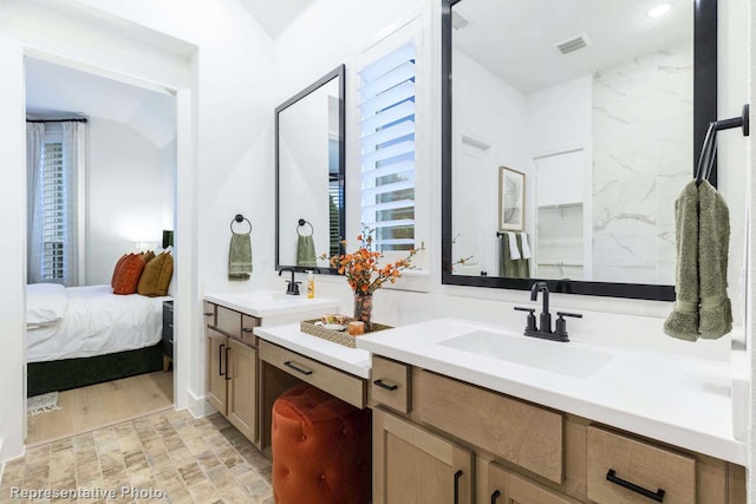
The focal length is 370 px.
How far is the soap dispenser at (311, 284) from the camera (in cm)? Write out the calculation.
Opposite edges: (311, 270), (311, 298)
Real span: about 18.4 cm
Span in the image = 298 - 270 = 28 px
Depth = focal length * real span / span in the image = 370 * 18.4 / 28 = 243.1 cm
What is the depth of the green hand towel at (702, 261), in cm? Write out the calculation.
Opposite edges: (695, 179), (695, 341)
Real span: about 34.5 cm
Span in the image = 341 - 179 = 162 px
Depth = focal length * real span / span in the image = 370 * 34.5 / 162 = 78.8 cm
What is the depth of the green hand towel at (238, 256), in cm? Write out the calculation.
Opposite edges: (240, 233), (240, 280)
Real span: about 35.0 cm
Span in the image = 280 - 233 = 47 px
Depth = focal length * real span / span in the image = 370 * 35.0 / 47 = 275.5 cm
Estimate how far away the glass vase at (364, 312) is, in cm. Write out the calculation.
Opposite edges: (367, 294), (365, 331)
Real span: about 17.6 cm
Span in the image = sqrt((367 - 365)^2 + (331 - 294)^2) = 37 px
Depth = focal length * real span / span in the image = 370 * 17.6 / 37 = 176.0 cm
